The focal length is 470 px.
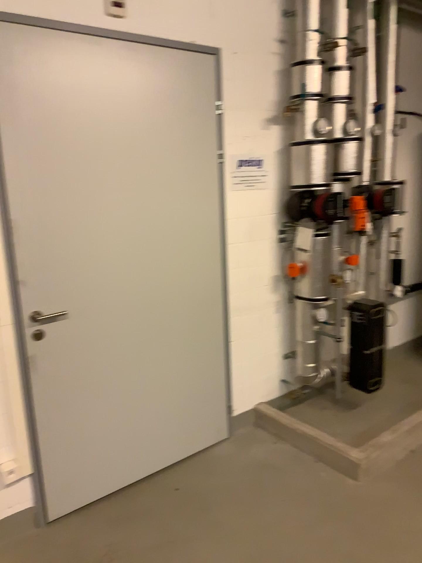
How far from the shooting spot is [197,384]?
2721 mm

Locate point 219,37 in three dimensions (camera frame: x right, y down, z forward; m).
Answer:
(0.05, -1.27, 2.50)

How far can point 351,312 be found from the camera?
9.93ft

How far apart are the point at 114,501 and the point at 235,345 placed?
1.08 m

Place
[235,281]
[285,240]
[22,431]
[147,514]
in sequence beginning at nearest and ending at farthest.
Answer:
1. [22,431]
2. [147,514]
3. [235,281]
4. [285,240]

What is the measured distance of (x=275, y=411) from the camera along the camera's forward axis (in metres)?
2.95

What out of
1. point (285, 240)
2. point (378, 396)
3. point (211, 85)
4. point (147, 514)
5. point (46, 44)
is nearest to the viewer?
point (46, 44)

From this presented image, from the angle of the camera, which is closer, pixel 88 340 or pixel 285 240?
pixel 88 340

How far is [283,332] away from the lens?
314cm

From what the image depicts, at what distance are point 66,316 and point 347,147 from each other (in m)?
1.93

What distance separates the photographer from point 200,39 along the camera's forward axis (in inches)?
95.4

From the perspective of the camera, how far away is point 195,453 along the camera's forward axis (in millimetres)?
2744

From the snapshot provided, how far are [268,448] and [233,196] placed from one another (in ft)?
4.91

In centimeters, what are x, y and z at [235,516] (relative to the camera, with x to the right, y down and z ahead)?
(12, 115, 222)

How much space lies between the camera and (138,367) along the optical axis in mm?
2443

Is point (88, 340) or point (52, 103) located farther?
point (88, 340)

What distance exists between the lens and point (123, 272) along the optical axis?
2.31 meters

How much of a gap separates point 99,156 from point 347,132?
1.70 metres

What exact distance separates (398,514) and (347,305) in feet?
4.19

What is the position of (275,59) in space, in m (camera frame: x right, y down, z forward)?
(0.38, -1.27, 2.76)

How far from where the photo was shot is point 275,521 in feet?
7.17

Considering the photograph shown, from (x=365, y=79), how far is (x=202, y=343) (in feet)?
6.49

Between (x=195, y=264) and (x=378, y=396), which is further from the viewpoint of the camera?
(x=378, y=396)
